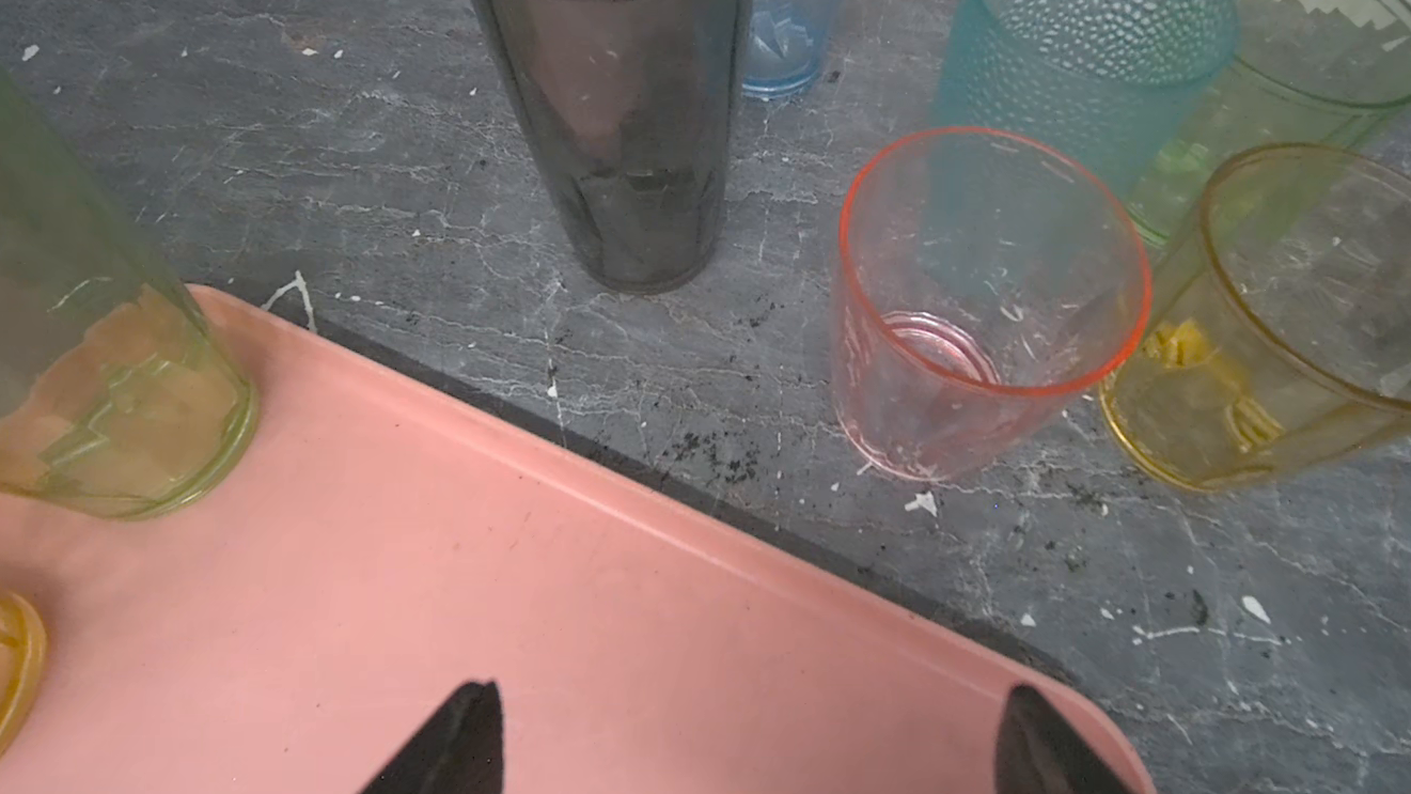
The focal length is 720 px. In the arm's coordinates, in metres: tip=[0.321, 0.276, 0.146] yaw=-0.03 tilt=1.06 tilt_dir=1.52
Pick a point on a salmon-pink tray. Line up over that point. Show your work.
Salmon-pink tray: at (748, 728)
Spot straight below the gripper: (721, 770)
Error right in the picture ~ 0.008 m
Error up in the picture ~ 0.009 m
Picture right, in the arm's axes = (cos(yaw), sin(yaw)) = (cos(-0.03), sin(-0.03)) = (1.000, -0.030)
Picture up, in the arm's axes = (-sin(yaw), cos(yaw)) = (0.030, 1.000)
Move = error right * picture right + error up * picture up = 0.008 * (1.000, -0.030) + 0.009 * (0.030, 1.000) = (0.008, 0.009) m
Goal = tip + move = (0.321, 0.276) + (0.008, 0.009) = (0.329, 0.285) m
Distance to move = sqrt(0.008**2 + 0.009**2) = 0.012 m
Lined up before the move (within 0.02 m)? 0.012 < 0.02, so yes
